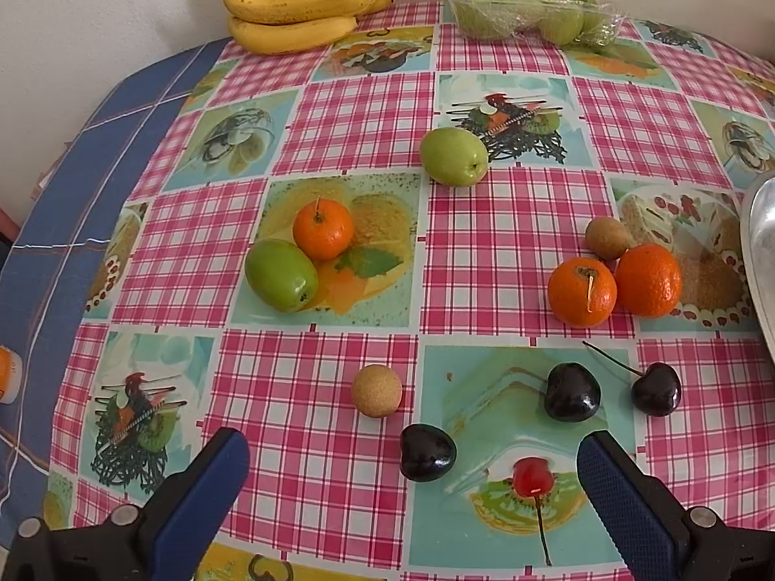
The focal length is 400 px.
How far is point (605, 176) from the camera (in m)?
0.242
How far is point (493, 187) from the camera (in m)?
0.248
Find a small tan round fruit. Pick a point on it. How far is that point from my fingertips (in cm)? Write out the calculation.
Where the fingertips would meet: pixel (409, 417), depth ≈ 13.1 cm
Small tan round fruit: pixel (376, 389), depth ≈ 18.2 cm
Forward = object depth - fingertip depth = 18.2 - 13.1 = 5.1 cm
Right of the fingertips ≈ -1.6 cm
Down from the fingertips ≈ 0.0 cm
Straight-line distance = sqrt(forward^2 + right^2 + down^2) = sqrt(5.1^2 + (-1.6)^2 + 0.0^2) = 5.3 cm
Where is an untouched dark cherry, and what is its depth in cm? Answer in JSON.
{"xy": [573, 389], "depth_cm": 17.1}
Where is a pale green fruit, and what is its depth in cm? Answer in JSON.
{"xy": [455, 156], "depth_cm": 22.2}
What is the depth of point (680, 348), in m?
0.189
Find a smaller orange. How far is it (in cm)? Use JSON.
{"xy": [580, 290], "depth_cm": 17.9}
